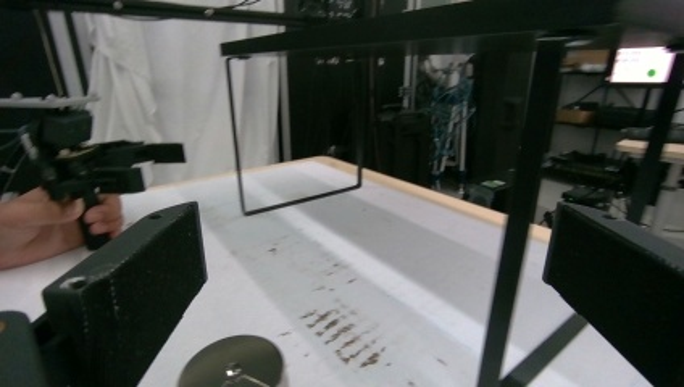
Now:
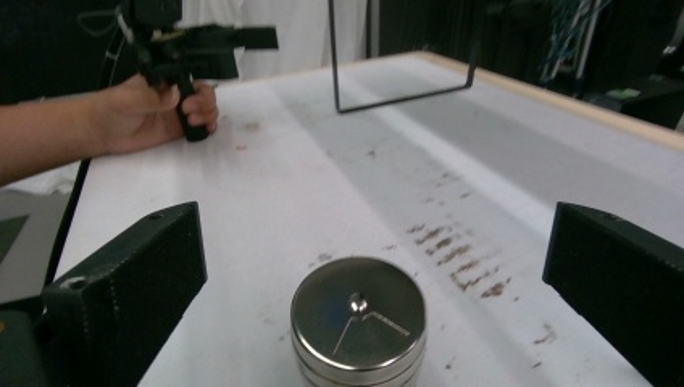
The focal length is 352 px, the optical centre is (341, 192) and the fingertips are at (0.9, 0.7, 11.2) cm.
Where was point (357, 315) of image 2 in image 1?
[231, 378]
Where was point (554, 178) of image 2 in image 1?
[422, 259]
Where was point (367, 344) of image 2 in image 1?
out of view
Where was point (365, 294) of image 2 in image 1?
[240, 363]
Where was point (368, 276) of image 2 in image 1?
[243, 349]
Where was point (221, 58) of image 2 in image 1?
[129, 175]
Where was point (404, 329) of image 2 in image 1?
[266, 384]
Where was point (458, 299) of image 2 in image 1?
[342, 371]
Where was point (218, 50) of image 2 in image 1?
[126, 168]
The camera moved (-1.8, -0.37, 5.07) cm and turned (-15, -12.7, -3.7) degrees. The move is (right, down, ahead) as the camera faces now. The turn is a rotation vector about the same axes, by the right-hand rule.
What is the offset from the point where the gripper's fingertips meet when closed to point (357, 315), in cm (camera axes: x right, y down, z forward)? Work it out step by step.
Same point in image 1: (231, 378)
Lens distortion: small
With the camera's turn undone = (231, 378) rotated by (15, 12.7, 3.7) degrees = (311, 263)
Parallax in y = 263 - 315 = -52 px
Pixels from centre = 263 - 192 = 71 px
Depth = (focal length · move down - pixels from centre · move ahead) / parallax = (352 · (-0.37) - 71 · 5.07) / (-52) = (-130.24 - 359.97) / (-52) = -490.21 / (-52) = 9.4 cm
Right of the camera = (x - centre x) · depth / focal length = (357 - 341) · 9.4 / 352 = 0.4 cm
Down from the camera = (y - centre y) · depth / focal length = (315 - 192) · 9.4 / 352 = 3.3 cm
From the fingertips = (right, down, depth) - fingertips = (0.4, 3.3, 9.4) - (0.9, 0.7, 11.2) = (-0.5, 2.6, -1.8) cm
Is that point where the fingertips would close? no
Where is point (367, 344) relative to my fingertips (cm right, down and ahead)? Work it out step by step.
Same point in image 1: out of view, so can't triangulate
Estimated depth ≈ 9.3 cm
Right of the camera = (x - centre x) · depth / focal length = (367 - 341) · 9.3 / 352 = 0.7 cm
Down from the camera = (y - centre y) · depth / focal length = (344 - 192) · 9.3 / 352 = 4.0 cm
From the fingertips = (right, down, depth) - fingertips = (0.7, 4.0, 9.3) - (0.9, 0.7, 11.2) = (-0.2, 3.3, -1.9) cm
Is that point where the fingertips would close? no
